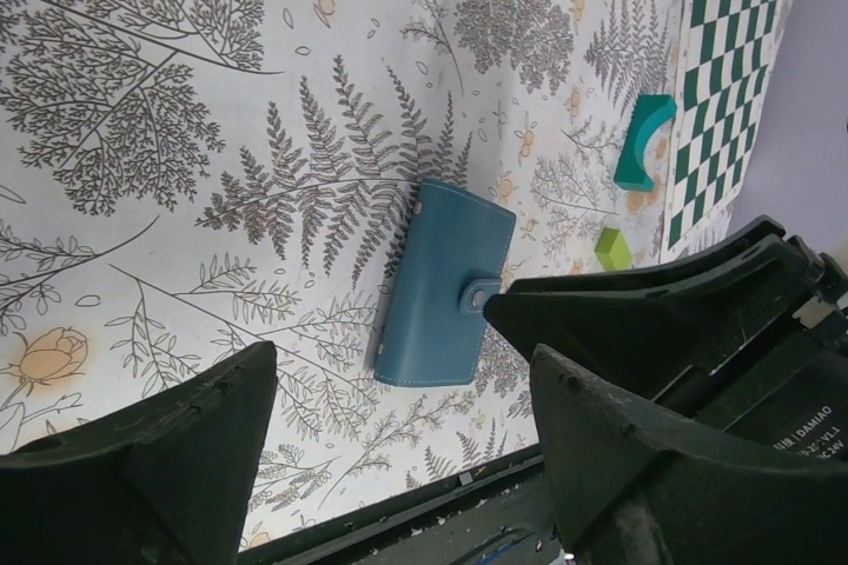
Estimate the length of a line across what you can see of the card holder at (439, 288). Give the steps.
Physical size ≈ 10.6 cm
Edge pixels: (418, 387), (472, 193)
Apparent size = √((472 − 418)² + (387 − 193)²) = 201 px
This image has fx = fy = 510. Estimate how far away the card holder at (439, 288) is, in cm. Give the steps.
Depth = focal length × physical size ÷ apparent size = 510 × 10.6 ÷ 201 = 26.9 cm
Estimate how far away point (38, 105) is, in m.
0.142
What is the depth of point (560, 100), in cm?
33.4
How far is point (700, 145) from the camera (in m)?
0.551
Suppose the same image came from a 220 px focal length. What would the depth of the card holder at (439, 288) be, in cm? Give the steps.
Depth = focal length × physical size ÷ apparent size = 220 × 10.6 ÷ 201 = 11.6 cm
